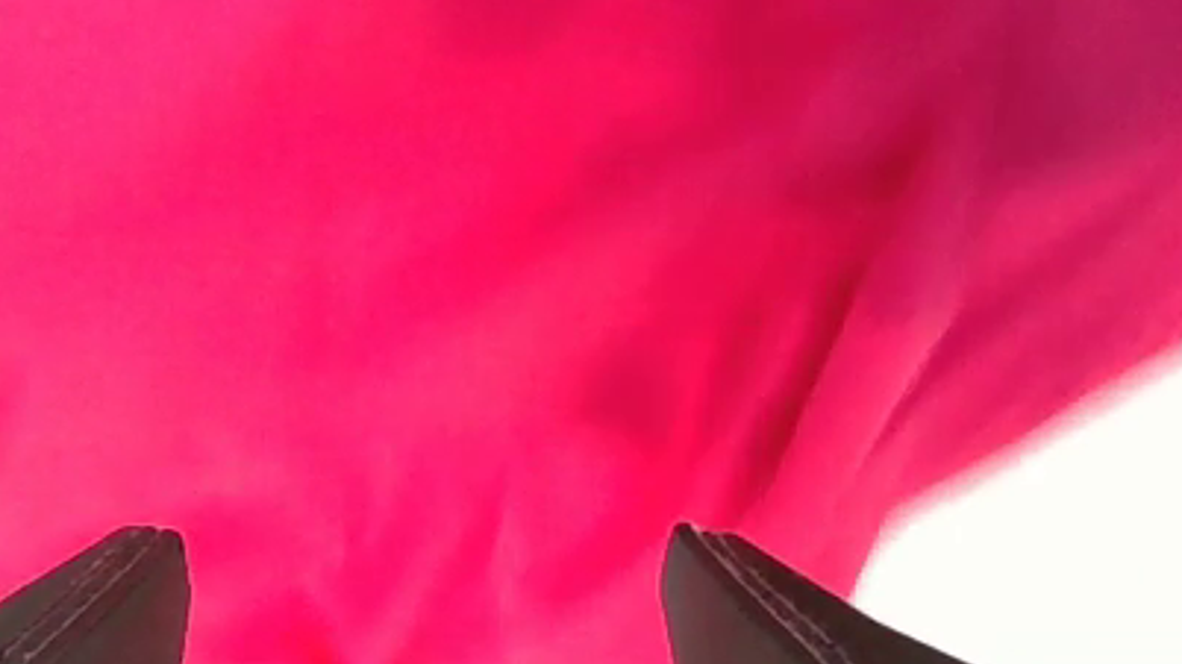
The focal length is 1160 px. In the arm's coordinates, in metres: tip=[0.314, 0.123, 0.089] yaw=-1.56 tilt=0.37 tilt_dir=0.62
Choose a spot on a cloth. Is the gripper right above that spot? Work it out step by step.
Cloth: at (416, 148)
Going straight down, the gripper lands at: (507, 256)
Gap right in the picture ≈ -0.018 m
Gap up in the picture ≈ 0.020 m
Picture right, in the arm's axes = (cos(yaw), sin(yaw)) = (cos(-1.56), sin(-1.56)) = (0.011, -1.000)
Picture up, in the arm's axes = (-sin(yaw), cos(yaw)) = (1.000, 0.011)
Move = gap right × picture right + gap up × picture up = -0.018 × (0.011, -1.000) + 0.020 × (1.000, 0.011) = (0.020, 0.018) m
Target = tip + move = (0.314, 0.123) + (0.020, 0.018) = (0.334, 0.141) m
Length of the move = √(0.020² + 0.018²) = 0.027 m
Lined up (within 0.02 m)? 0.027 ≥ 0.02, so no
